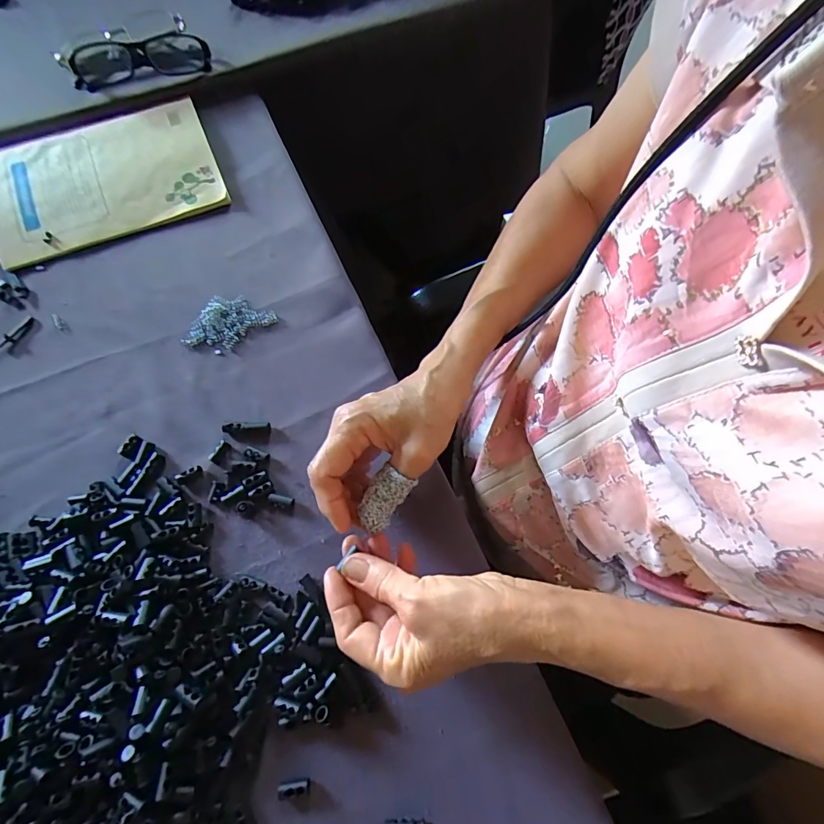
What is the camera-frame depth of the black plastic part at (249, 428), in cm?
35.2
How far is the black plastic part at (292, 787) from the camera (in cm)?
27.4
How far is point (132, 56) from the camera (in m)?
0.431
